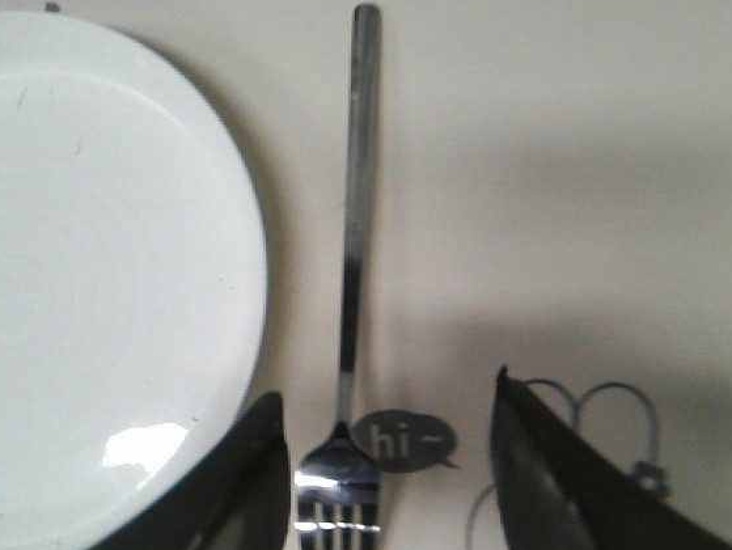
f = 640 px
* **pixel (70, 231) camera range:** 0.22 m
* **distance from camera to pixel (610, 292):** 0.20 m
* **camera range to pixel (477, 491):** 0.19 m
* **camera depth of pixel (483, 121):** 0.21 m
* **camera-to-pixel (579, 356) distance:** 0.19 m
